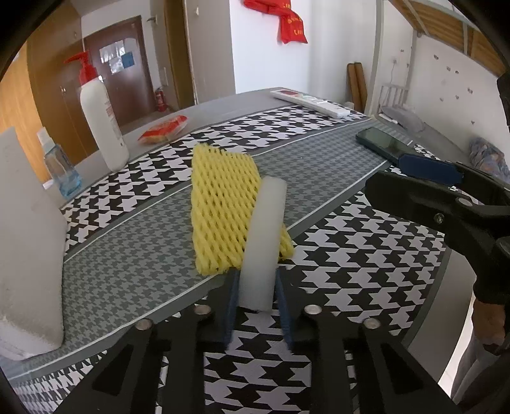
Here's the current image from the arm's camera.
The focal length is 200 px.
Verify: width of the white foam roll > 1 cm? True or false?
True
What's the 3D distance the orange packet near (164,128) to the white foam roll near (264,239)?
25.4 cm
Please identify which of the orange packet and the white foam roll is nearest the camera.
The white foam roll
